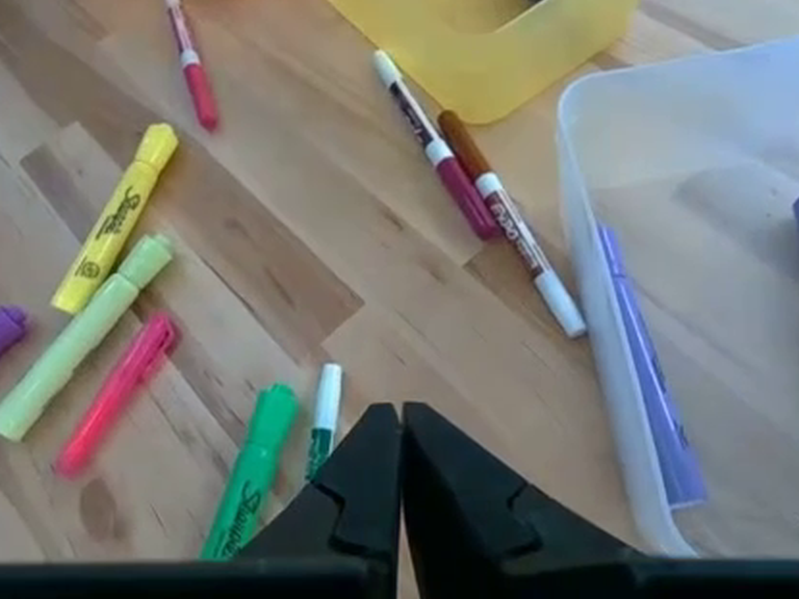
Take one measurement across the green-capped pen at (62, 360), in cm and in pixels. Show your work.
Real span ~ 12.0 cm
Opposite edges: (0, 433), (167, 239)
Apparent span = sqrt((167 - 0)**2 + (433 - 239)**2) = 256 px
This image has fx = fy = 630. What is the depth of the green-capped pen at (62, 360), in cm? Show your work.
Distance = focal length * real span / apparent span = 630 * 12.0 / 256 = 29.5 cm
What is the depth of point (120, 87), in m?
0.391
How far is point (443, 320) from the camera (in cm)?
28.3
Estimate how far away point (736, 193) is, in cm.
28.0
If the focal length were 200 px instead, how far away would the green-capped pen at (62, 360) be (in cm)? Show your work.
Distance = focal length * real span / apparent span = 200 * 12.0 / 256 = 9.4 cm
